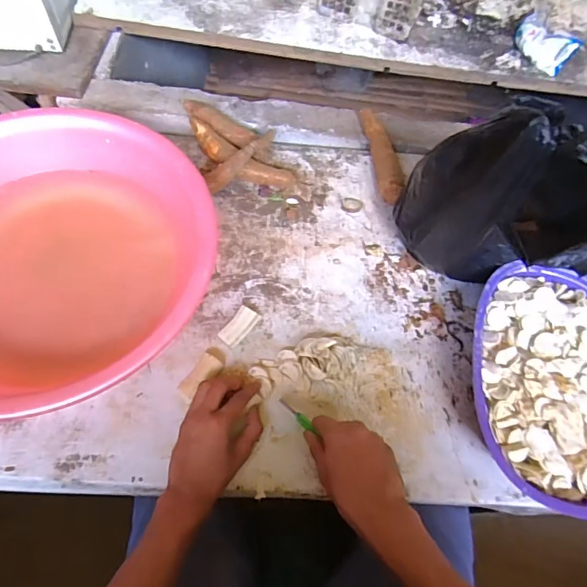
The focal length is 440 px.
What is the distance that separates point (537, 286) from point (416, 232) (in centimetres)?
17.7

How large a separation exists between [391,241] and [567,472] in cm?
36.9

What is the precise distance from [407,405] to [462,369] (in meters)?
0.094

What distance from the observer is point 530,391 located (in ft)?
1.743

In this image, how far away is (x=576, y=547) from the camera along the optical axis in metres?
1.246

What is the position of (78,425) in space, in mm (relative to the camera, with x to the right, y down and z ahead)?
(-258, 158, 529)

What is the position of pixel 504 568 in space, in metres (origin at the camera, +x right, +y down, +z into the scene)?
(0.594, 0.774, 1.286)

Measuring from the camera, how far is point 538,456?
1.672 feet

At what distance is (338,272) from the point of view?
0.659m

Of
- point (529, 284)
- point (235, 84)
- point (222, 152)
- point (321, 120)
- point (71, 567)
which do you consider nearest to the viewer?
point (529, 284)

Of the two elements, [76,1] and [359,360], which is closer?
[359,360]

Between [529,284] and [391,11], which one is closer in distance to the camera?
[529,284]

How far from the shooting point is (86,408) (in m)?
0.537

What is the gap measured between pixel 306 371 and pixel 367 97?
1.382m

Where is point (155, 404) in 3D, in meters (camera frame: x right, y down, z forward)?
(-0.171, 0.136, 0.545)

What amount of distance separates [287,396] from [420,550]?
23.6 cm

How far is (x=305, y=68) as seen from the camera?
1583mm

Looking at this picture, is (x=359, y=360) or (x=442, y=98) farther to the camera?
(x=442, y=98)

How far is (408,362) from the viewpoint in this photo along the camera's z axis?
60.4 cm

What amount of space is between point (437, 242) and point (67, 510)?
46.21 inches

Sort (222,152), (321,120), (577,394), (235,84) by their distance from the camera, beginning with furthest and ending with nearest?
(235,84) > (321,120) > (222,152) > (577,394)

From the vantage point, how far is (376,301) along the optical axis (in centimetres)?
64.6

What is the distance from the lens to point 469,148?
483mm
